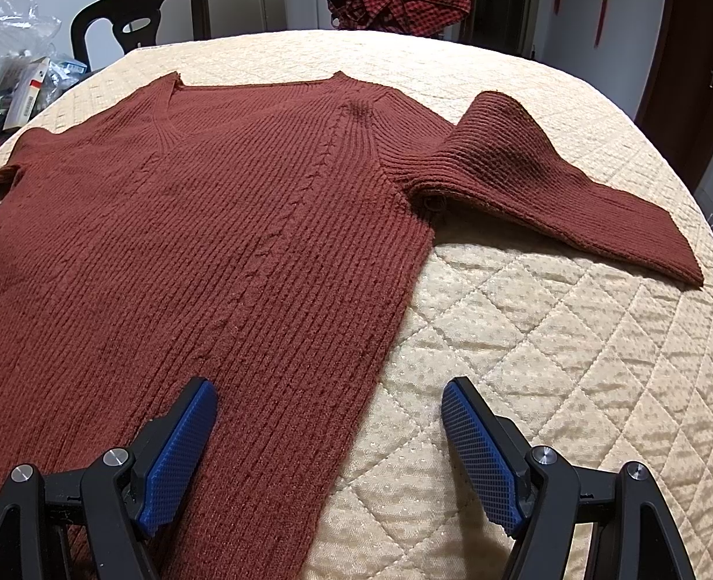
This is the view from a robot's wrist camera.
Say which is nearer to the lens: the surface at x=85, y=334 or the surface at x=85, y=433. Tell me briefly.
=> the surface at x=85, y=433
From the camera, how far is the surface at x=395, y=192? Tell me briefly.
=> 0.173 m or so.
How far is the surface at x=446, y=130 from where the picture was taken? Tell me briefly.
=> Maybe 0.230 m.
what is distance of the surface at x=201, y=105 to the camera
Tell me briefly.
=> Roughly 0.269 m from the viewpoint.
